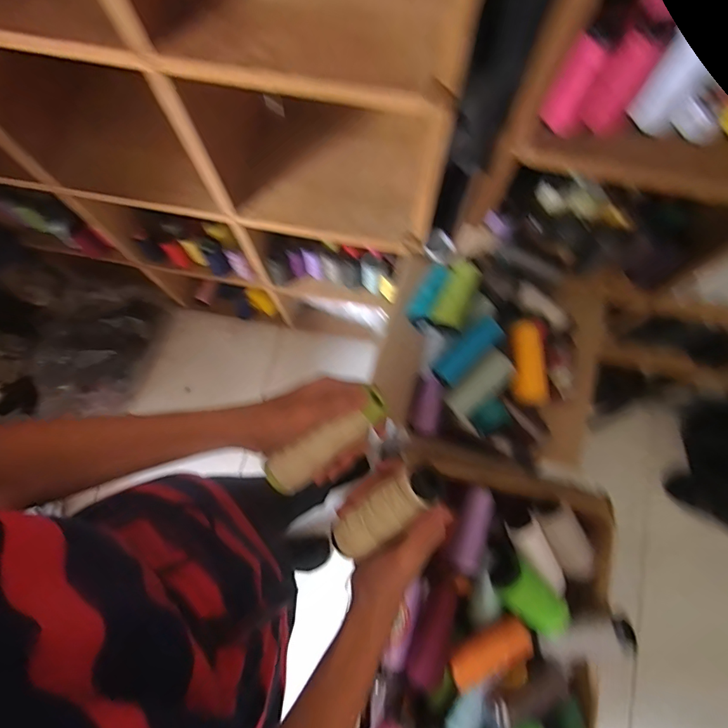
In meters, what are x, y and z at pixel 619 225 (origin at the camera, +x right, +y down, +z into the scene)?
(0.404, -0.219, 0.703)

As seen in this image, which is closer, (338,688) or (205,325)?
(338,688)

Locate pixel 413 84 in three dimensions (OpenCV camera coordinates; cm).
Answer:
(5.5, -31.4, 50.1)

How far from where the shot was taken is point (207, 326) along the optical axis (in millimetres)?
1392

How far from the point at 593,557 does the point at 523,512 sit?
106mm

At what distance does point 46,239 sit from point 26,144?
0.391 metres

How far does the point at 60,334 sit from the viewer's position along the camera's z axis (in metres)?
1.251

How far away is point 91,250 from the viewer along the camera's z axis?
108.7 cm

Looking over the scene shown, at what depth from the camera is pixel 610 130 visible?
50.4cm

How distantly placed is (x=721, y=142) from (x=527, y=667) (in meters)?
0.641

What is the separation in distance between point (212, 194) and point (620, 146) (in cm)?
59.7

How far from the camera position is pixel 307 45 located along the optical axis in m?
0.496

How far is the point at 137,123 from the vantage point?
0.794 metres

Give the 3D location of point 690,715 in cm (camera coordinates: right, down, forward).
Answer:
(90.2, 97.0, 123.0)

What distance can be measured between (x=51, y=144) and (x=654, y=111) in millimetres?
958

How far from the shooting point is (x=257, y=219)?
0.812 m

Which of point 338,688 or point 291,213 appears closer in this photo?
point 338,688

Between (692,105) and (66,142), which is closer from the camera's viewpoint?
(692,105)

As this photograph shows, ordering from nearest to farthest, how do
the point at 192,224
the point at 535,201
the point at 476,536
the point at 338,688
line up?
the point at 338,688 → the point at 476,536 → the point at 535,201 → the point at 192,224

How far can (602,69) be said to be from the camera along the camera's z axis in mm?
441

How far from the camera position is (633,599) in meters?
1.285

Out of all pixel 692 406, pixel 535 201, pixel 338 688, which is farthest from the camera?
pixel 692 406

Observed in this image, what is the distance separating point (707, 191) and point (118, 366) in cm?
132.1
